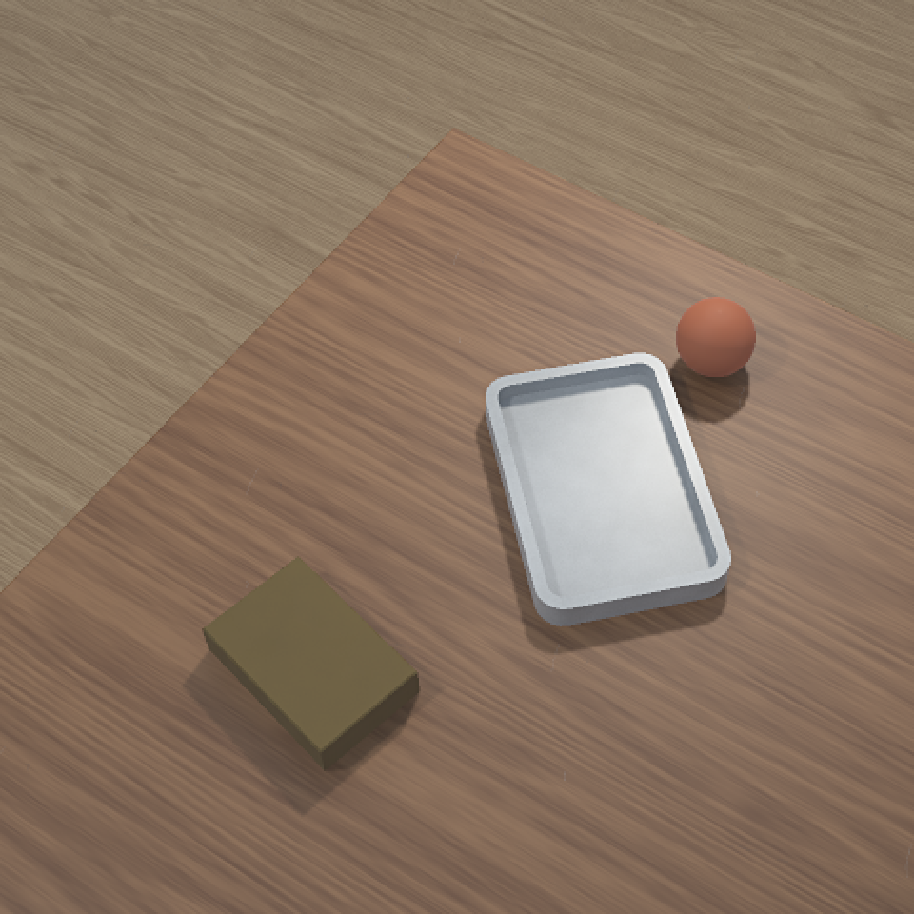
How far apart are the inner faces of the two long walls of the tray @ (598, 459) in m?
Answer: approximately 0.08 m
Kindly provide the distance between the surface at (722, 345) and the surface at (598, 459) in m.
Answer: approximately 0.08 m
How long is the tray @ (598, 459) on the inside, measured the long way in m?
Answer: approximately 0.12 m
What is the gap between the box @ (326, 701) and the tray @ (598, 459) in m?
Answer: approximately 0.07 m
